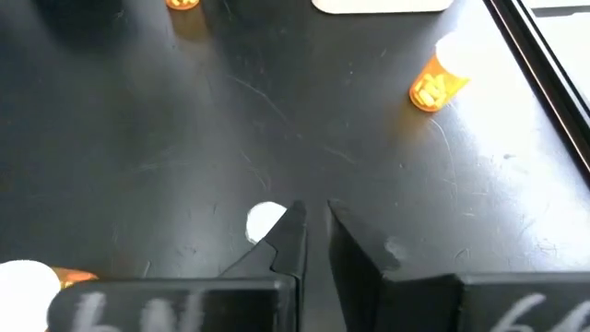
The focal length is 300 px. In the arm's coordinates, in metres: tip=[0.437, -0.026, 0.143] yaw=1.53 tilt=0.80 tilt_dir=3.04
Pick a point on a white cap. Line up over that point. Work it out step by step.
White cap: pixel (29, 280)
Going straight down, the gripper lands at: (294, 264)
Error right in the image ≈ -0.147 m
Error up in the image ≈ -0.019 m
Image right, in the arm's axes = (cos(yaw), sin(yaw)) = (cos(1.53), sin(1.53)) = (0.041, 0.999)
Image up, in the arm's axes = (-sin(yaw), cos(yaw)) = (-0.999, 0.041)
Move = error right × image right + error up × image up = -0.147 × (0.041, 0.999) + (-0.019) × (-0.999, 0.041) = (0.013, -0.148) m
New position = tip + move = (0.437, -0.026) + (0.013, -0.148) = (0.450, -0.174) m
Length of the move = √(0.013² + (-0.148)²) = 0.149 m
Lined up before moving (within 0.02 m)? 0.149 ≥ 0.02, so no
